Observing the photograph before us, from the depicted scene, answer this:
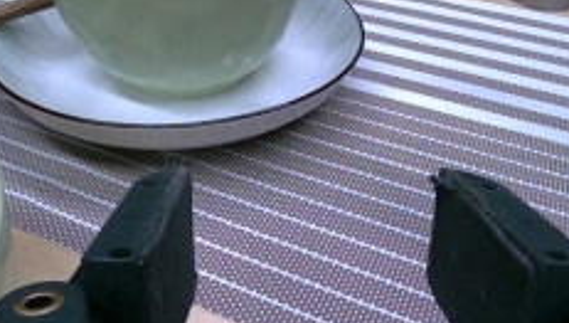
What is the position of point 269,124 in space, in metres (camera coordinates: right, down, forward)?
(-0.006, -0.015, 0.217)

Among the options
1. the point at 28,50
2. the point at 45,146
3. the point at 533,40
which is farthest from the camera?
the point at 533,40

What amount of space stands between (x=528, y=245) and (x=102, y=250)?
59mm

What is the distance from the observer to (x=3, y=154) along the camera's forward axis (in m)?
0.23

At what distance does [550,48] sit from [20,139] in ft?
0.97

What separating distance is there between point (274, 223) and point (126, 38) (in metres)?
0.09

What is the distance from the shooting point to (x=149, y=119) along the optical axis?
0.24 meters

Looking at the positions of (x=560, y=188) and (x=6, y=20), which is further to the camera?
(x=6, y=20)

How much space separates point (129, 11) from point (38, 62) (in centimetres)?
9.4

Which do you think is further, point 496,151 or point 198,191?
point 496,151

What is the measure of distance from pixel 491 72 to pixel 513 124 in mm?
48

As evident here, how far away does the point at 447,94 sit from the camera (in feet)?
0.92

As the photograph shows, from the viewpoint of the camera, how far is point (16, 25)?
0.27 meters

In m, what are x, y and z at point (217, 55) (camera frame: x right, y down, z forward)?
(-0.028, -0.043, 0.223)

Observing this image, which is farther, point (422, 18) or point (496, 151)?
point (422, 18)

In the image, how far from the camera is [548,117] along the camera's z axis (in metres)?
0.27

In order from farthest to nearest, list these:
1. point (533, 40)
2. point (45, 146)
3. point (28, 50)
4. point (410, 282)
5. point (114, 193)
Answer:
point (533, 40), point (28, 50), point (45, 146), point (114, 193), point (410, 282)

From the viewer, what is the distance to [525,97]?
0.28 m

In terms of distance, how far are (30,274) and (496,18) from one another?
0.31 m

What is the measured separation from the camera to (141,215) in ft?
0.26

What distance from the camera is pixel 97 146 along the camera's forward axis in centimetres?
23.7

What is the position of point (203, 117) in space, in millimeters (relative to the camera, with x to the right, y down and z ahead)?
(-37, -20, 243)

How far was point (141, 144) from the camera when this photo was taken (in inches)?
8.15
